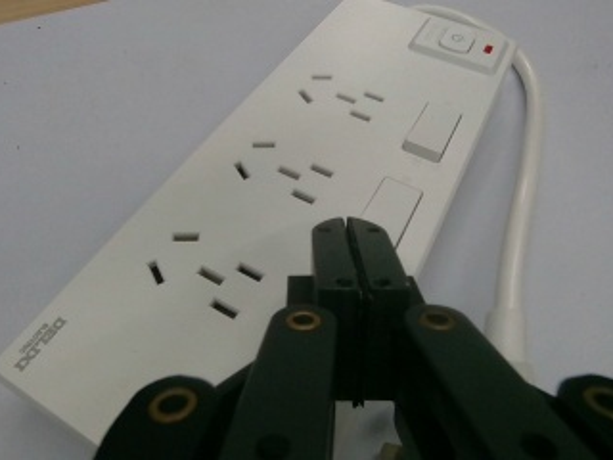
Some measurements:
* **the spot at 592,188 z-depth (cm):** 17.1
* **range the spot at 489,284 to the spot at 397,127 (cm):** 6.5
* **nearer item, the spot at 489,284 vs the spot at 23,110:** spot at 489,284
* **nearer the camera, the spot at 106,119 or the spot at 426,359:** spot at 426,359
* **distance camera to the spot at 397,127 (cm):** 15.3
